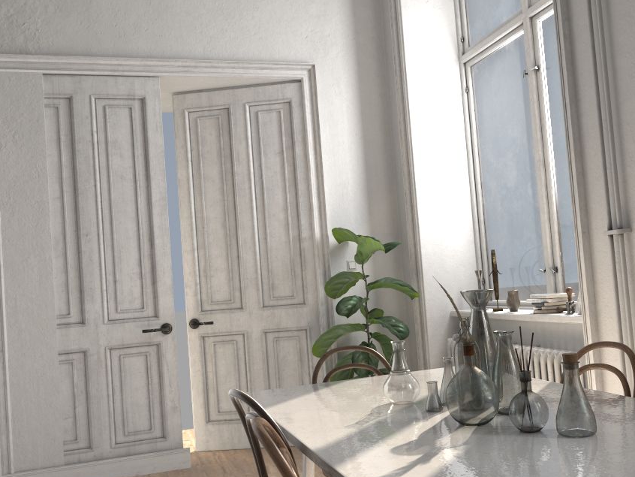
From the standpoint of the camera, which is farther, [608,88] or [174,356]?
[174,356]

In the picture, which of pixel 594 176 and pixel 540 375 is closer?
pixel 594 176

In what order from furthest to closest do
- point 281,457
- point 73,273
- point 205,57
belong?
point 205,57, point 73,273, point 281,457

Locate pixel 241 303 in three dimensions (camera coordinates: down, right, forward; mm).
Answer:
(509, -592, 5192)

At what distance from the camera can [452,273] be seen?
5026mm

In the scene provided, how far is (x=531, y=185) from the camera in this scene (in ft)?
14.6

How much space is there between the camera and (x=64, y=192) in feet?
15.4

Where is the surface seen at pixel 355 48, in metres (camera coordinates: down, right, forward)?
(-1.52, 0.31, 5.36)

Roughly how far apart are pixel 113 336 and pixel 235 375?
1000mm

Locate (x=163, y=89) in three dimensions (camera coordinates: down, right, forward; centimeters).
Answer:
(-116, -120, 524)

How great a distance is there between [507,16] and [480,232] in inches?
61.5

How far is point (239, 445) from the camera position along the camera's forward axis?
16.8 ft

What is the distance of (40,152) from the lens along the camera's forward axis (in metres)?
4.63

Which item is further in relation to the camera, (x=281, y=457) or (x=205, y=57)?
(x=205, y=57)

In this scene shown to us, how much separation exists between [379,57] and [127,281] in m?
2.64

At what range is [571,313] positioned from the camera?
3717mm

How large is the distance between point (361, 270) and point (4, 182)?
2.61 metres

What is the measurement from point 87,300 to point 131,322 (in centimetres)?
34

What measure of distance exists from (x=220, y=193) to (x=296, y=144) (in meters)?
0.71

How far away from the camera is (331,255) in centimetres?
515

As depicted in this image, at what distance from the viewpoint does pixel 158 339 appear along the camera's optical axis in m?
4.76

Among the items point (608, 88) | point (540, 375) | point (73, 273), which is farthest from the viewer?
point (73, 273)

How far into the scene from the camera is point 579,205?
315 cm
